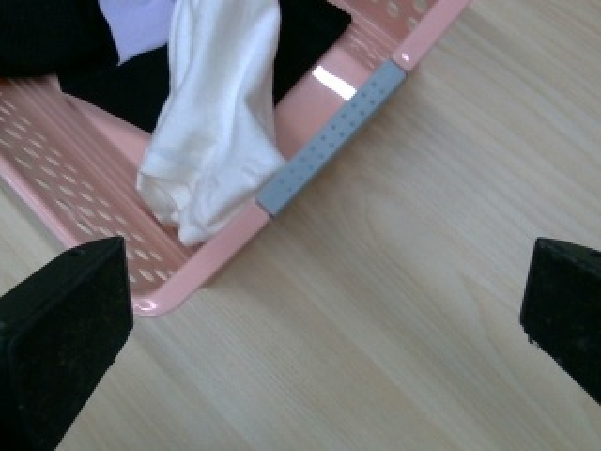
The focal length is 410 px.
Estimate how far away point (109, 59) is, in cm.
25.6
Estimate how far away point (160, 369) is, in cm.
23.6
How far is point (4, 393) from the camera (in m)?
0.056
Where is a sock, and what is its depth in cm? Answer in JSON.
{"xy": [34, 36], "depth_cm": 25.2}
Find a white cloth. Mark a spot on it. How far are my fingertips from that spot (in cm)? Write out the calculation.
Where the fingertips would meet: at (322, 249), depth ≈ 11.2 cm
White cloth: at (213, 155), depth ≈ 22.3 cm
Forward = object depth - fingertip depth = 22.3 - 11.2 = 11.1 cm
Right of the fingertips ≈ -5.1 cm
Down from the fingertips ≈ -4.5 cm
Distance = sqrt(forward^2 + right^2 + down^2) = sqrt(11.1^2 + (-5.1)^2 + (-4.5)^2) = 13.0 cm
